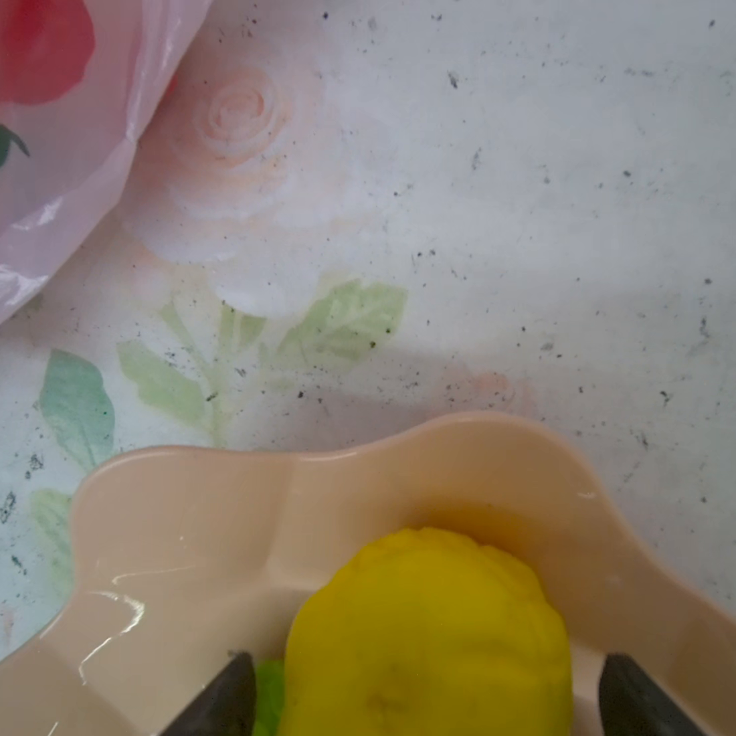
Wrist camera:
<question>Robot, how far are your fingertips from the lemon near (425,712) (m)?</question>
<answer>0.010 metres.</answer>
